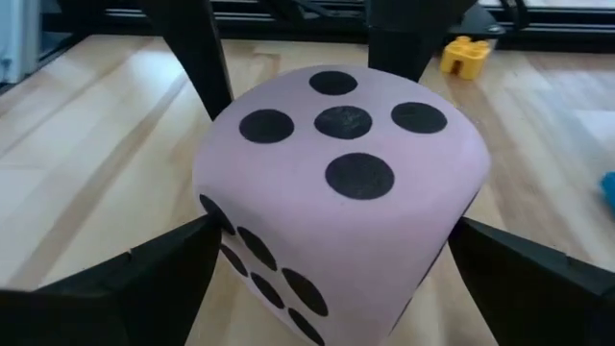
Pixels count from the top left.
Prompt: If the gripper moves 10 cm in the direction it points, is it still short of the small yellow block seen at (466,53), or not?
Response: Yes.

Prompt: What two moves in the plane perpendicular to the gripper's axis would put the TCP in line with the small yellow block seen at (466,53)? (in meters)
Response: 0.124 m to the right, 0.060 m up.

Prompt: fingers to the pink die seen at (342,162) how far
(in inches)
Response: 1.5 in.

